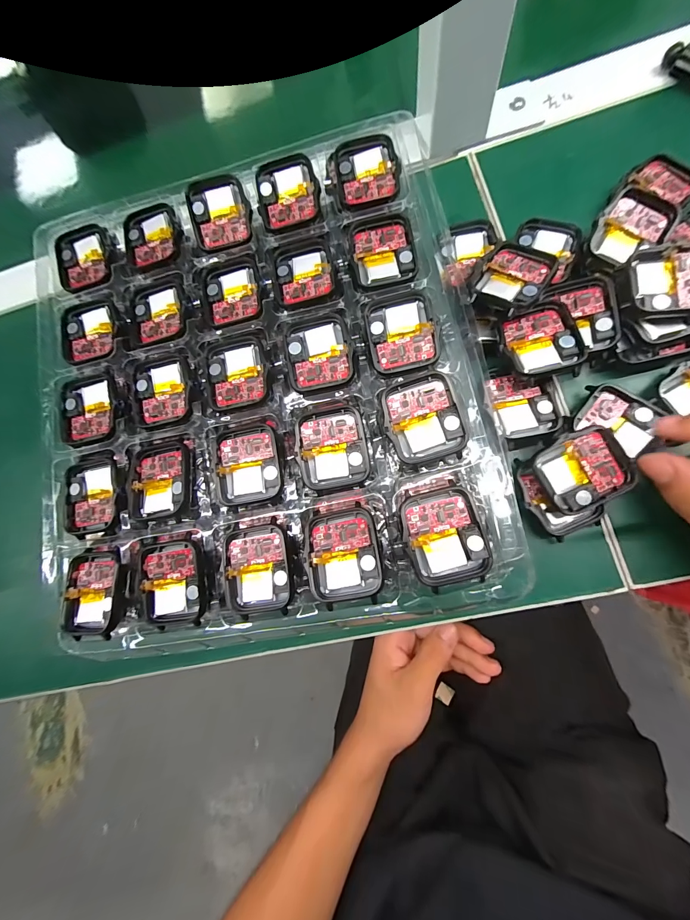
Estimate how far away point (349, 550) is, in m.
0.16
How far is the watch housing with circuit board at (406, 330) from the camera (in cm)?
18.5
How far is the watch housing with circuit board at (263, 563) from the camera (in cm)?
17.4
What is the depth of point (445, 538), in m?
0.16
